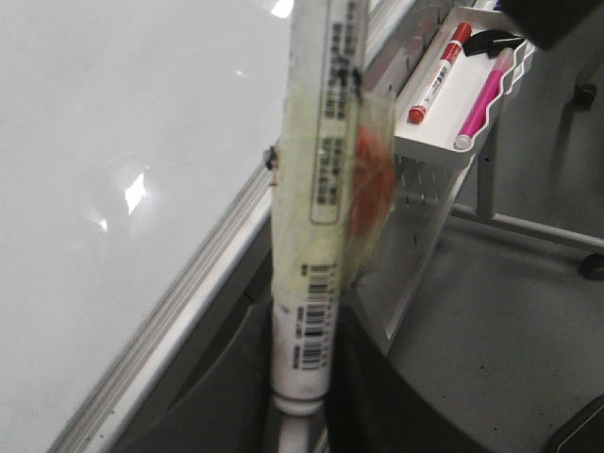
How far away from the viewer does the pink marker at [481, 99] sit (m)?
0.440 metres
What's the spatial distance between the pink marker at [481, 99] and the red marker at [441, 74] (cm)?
5.5 centimetres
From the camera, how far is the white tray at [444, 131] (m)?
0.441 metres
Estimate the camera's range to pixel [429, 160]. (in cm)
42.4 centimetres
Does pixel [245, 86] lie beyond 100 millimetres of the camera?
yes
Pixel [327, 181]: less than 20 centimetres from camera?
yes
